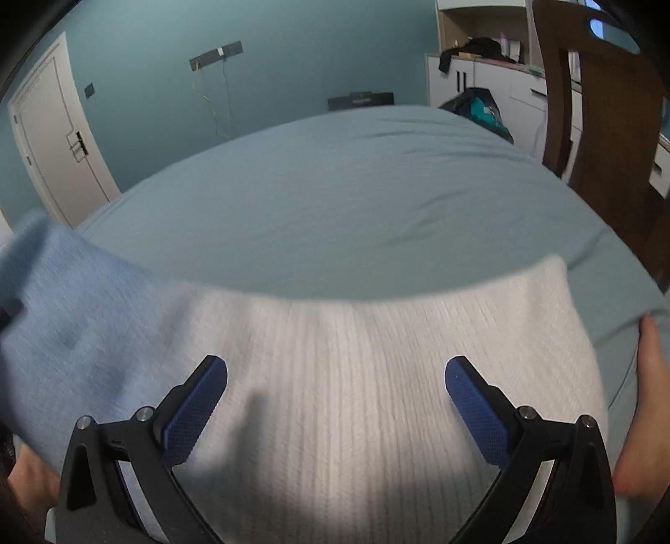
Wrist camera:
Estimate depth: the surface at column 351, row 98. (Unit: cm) 132.5 cm.
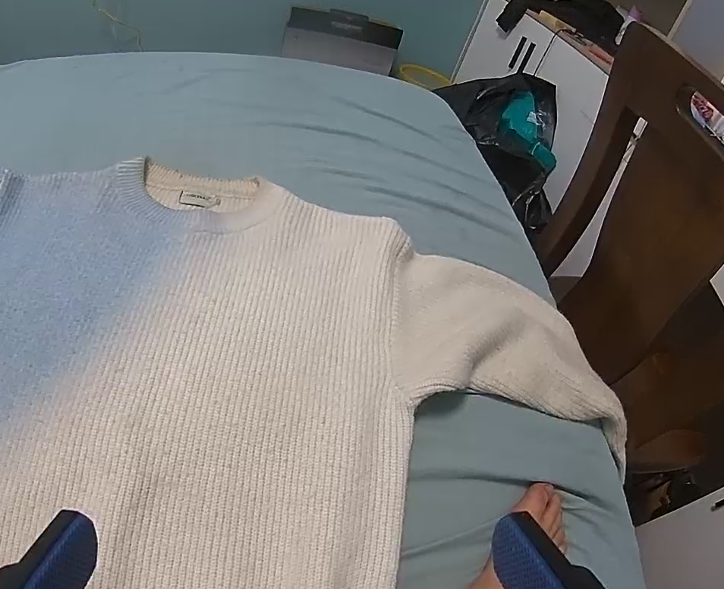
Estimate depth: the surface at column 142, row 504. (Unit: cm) 26.4 cm.
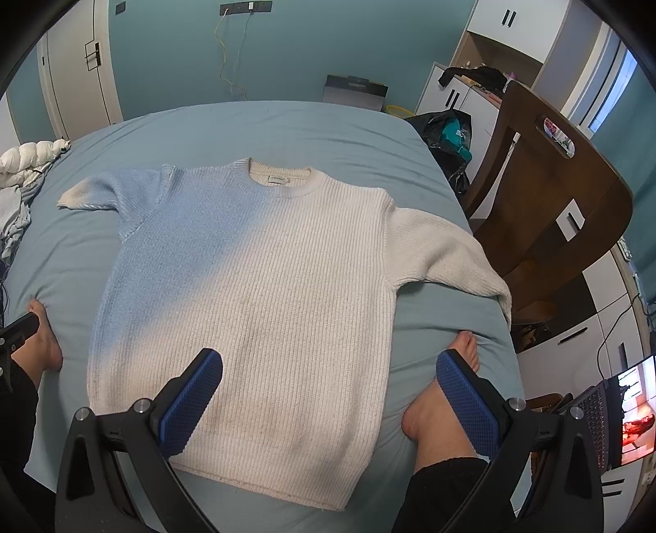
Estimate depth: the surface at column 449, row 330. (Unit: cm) 37.2 cm.
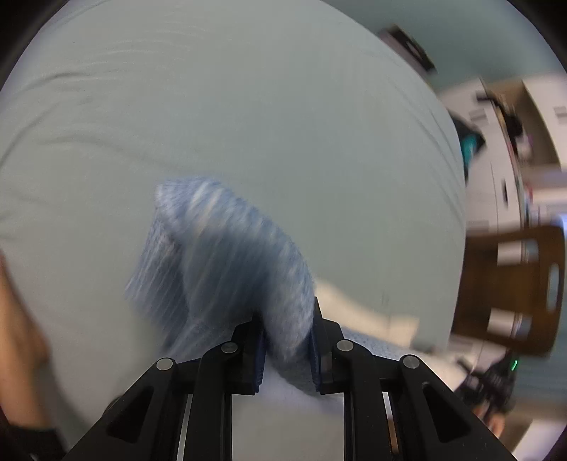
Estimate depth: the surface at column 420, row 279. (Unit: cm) 34.2 cm.
